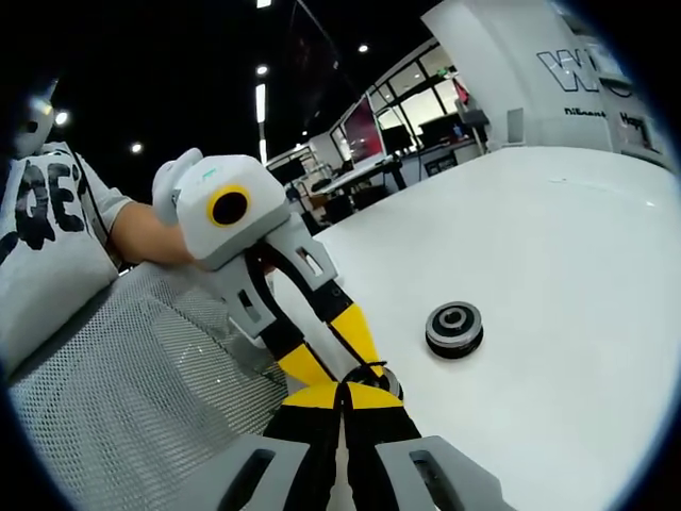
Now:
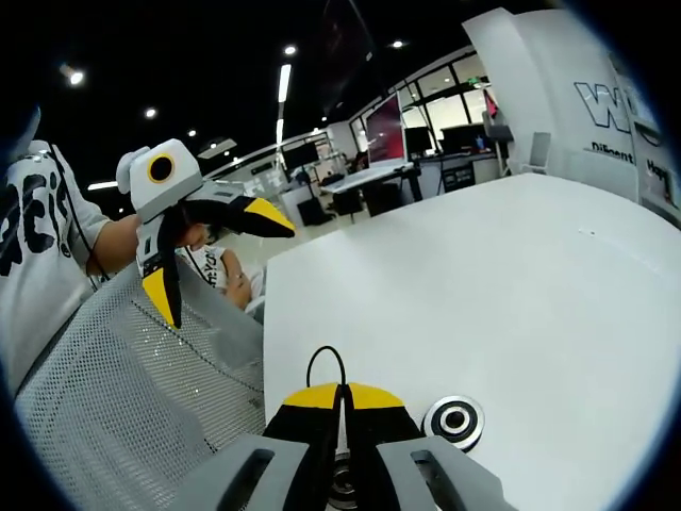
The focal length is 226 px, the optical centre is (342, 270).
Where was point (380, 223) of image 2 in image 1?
[372, 212]
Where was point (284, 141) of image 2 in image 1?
[269, 160]
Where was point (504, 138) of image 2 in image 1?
[480, 123]
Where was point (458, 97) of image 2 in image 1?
[430, 91]
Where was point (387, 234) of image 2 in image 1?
[377, 218]
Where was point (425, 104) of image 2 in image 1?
[399, 104]
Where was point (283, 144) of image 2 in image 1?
[268, 164]
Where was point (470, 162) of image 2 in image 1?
[451, 151]
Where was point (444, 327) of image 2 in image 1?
[433, 267]
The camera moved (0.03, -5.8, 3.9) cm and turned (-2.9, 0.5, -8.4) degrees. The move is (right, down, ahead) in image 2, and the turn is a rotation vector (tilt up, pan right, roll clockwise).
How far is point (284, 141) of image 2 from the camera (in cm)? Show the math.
Match in image 1: (269, 160)
Lens distortion: too large to triangulate
Depth by eye ≈ 417.0 cm
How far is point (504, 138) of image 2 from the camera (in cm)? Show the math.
Match in image 1: (480, 123)
Lens distortion: too large to triangulate
Depth by eye ≈ 147.9 cm
